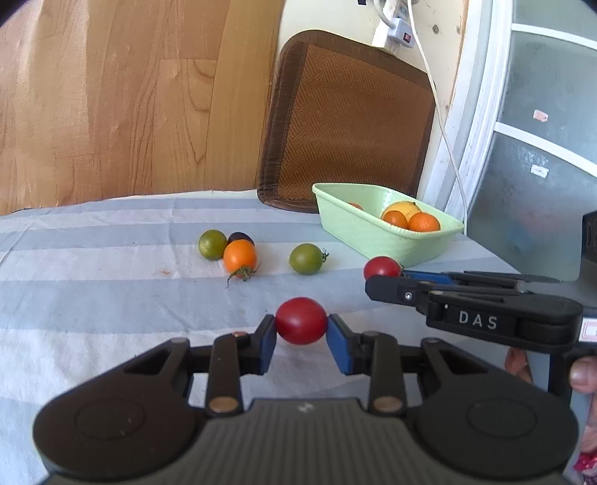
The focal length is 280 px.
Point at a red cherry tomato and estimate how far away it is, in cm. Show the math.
Pixel: (301, 320)
Endpoints: (301, 297), (301, 344)
Size in pixels = 344 - 297 = 47 px
Physical size: about 2.7 cm
Distance = focal length * physical size / size in pixels = 280 * 2.7 / 47 = 16.1 cm
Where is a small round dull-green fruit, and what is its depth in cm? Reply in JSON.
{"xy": [212, 241], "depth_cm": 24.5}
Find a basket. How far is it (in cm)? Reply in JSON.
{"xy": [361, 230], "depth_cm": 30.6}
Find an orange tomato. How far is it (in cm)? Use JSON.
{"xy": [421, 223], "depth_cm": 29.4}
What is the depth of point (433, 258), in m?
0.349
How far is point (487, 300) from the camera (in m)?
0.118
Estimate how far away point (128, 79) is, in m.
0.286
